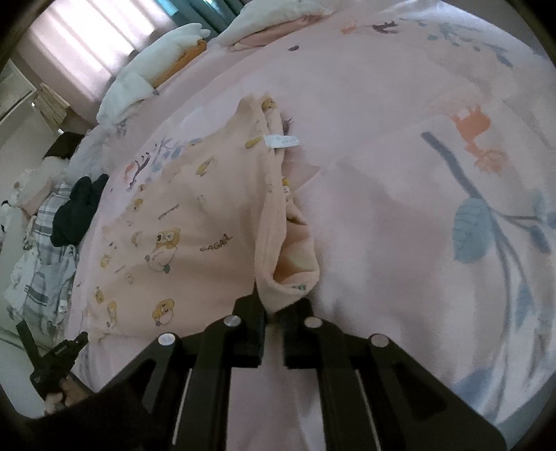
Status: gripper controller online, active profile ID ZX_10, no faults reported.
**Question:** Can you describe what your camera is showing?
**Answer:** Dark gripper fingers are pinching a small, pale peach piece of cloth with a printed pattern, with more fabric items piled in the background.

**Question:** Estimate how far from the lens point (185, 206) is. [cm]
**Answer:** approx. 18.7 cm

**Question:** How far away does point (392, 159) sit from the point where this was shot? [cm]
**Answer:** approx. 11.8 cm

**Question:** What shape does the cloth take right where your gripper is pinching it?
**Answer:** A raised, pointed fold

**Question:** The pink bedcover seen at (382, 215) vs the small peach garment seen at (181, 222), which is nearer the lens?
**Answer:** the pink bedcover

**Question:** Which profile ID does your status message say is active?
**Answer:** The active profile ID is ZX_10.

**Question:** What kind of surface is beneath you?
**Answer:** A pale pink patterned bedsheet

